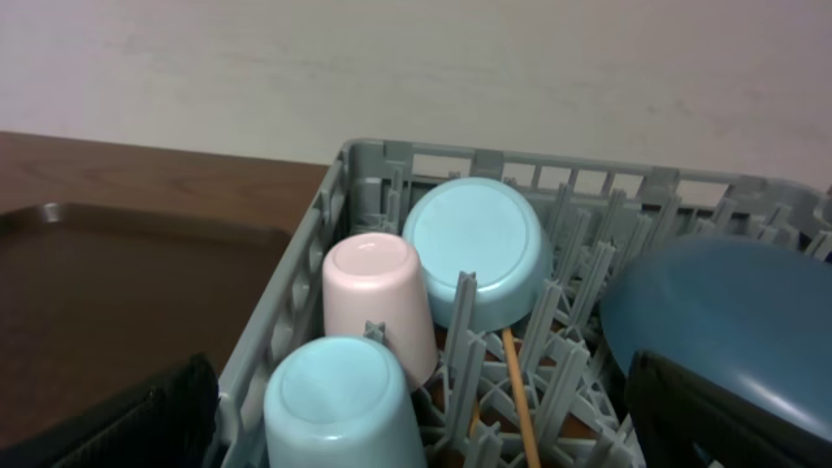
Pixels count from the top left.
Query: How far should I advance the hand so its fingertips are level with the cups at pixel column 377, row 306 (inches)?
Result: About 4.7 in
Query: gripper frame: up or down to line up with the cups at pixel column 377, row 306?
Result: Down
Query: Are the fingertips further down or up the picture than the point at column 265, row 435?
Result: Up
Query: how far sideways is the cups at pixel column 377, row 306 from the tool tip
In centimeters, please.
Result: 1.9 cm to the left
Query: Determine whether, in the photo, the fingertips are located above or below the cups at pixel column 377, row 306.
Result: Below
